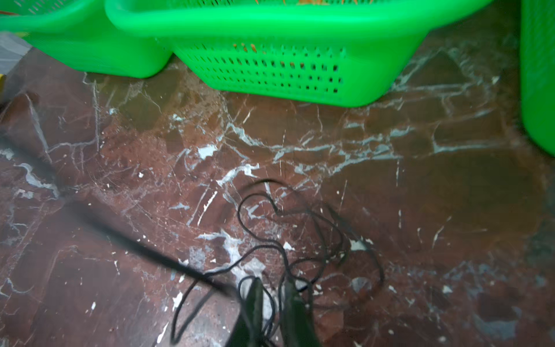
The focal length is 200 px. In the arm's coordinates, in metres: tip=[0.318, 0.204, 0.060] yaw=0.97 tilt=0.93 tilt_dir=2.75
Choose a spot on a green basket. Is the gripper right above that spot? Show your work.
Green basket: at (68, 28)
Spot straight below the gripper: (287, 282)
Error right in the picture ~ -0.175 m
Error up in the picture ~ 0.193 m
Picture right, in the arm's axes = (cos(yaw), sin(yaw)) = (cos(0.97), sin(0.97)) = (0.565, 0.825)
Picture up, in the arm's axes = (-sin(yaw), cos(yaw)) = (-0.825, 0.565)
Move = error right * picture right + error up * picture up = -0.175 * (0.565, 0.825) + 0.193 * (-0.825, 0.565) = (-0.258, -0.035) m
New position = tip + move = (0.318, 0.204) + (-0.258, -0.035) = (0.060, 0.169) m
Distance to move = sqrt((-0.258)**2 + (-0.035)**2) = 0.260 m
Lined up (within 0.02 m)? 0.260 >= 0.02, so no
